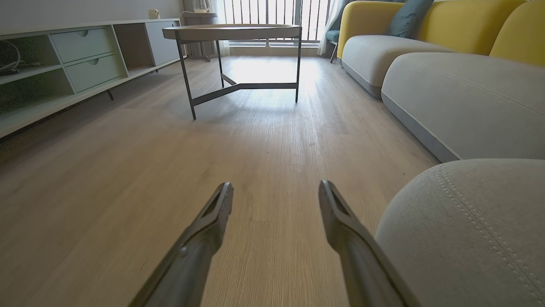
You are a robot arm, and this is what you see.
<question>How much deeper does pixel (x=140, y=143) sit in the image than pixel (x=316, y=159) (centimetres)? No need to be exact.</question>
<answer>approx. 14 cm</answer>
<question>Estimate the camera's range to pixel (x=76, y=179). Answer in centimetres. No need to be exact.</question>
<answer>approx. 82 cm</answer>
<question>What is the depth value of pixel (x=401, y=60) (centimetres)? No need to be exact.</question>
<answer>approx. 111 cm</answer>
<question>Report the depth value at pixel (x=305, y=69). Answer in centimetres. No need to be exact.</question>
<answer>approx. 228 cm</answer>
